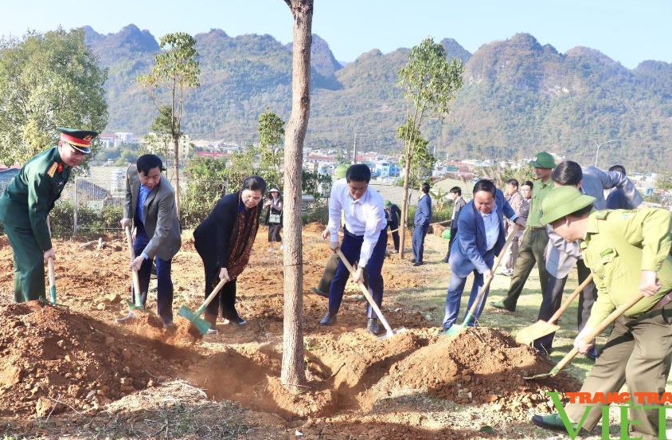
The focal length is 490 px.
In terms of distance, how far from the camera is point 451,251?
4773mm

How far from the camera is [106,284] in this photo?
22.1ft

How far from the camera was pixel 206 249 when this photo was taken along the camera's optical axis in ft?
16.1

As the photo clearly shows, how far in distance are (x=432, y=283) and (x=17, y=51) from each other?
24.9m

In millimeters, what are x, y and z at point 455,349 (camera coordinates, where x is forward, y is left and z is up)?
(3952, -965, -1049)

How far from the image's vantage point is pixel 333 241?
496cm

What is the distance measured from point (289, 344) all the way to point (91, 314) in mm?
2779

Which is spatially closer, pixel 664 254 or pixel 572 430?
pixel 664 254

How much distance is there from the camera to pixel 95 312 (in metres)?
5.22

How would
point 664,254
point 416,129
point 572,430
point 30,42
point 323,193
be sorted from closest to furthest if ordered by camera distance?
point 664,254
point 572,430
point 416,129
point 323,193
point 30,42

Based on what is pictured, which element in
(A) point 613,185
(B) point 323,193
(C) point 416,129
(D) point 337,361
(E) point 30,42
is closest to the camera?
(D) point 337,361

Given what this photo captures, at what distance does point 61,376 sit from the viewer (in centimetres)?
323

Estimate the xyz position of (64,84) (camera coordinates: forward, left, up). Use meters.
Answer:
(16.51, 9.17, 4.58)

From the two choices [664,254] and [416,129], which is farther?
[416,129]

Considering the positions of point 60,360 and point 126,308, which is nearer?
point 60,360

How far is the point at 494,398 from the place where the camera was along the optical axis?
3.61 meters

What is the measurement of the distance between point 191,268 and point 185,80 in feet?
15.1

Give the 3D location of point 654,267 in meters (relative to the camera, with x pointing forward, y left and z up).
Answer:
(2.53, -1.65, -0.25)

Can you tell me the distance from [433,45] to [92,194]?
364 inches

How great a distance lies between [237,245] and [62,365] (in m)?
1.99

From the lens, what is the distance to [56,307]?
12.5ft

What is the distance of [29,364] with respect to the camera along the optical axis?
3.21 m

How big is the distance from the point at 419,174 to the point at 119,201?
796 cm
